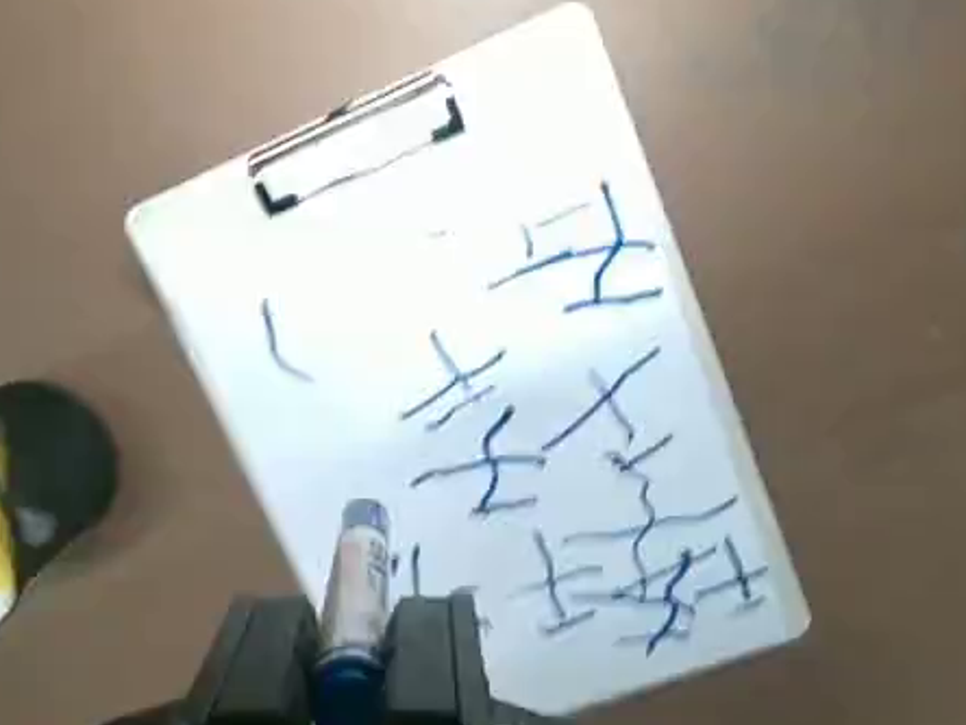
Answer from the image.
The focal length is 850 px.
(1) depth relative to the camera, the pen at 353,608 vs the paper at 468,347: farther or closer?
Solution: closer
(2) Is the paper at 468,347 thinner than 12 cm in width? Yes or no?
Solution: no
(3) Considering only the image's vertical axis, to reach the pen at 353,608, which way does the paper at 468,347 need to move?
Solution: down
